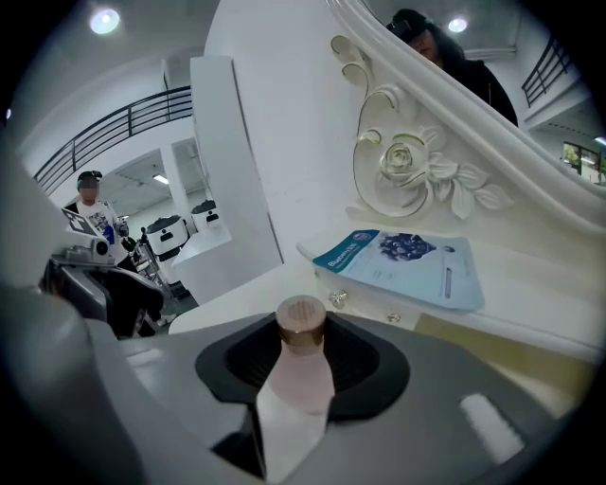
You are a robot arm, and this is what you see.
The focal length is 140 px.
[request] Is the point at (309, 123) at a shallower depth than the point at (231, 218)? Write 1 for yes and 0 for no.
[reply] 1
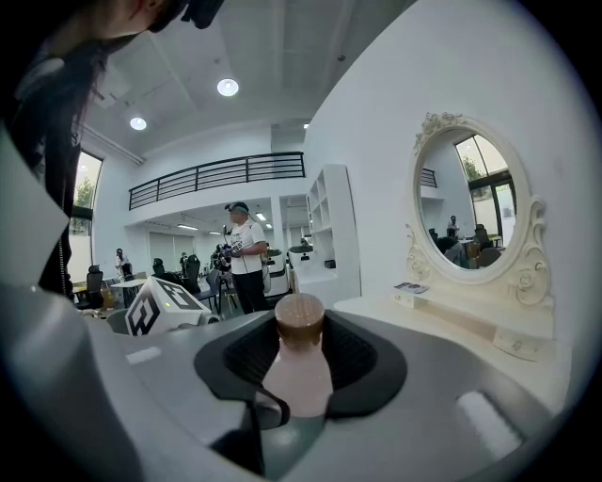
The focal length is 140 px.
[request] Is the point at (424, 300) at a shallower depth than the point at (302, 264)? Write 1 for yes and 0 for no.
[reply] 1
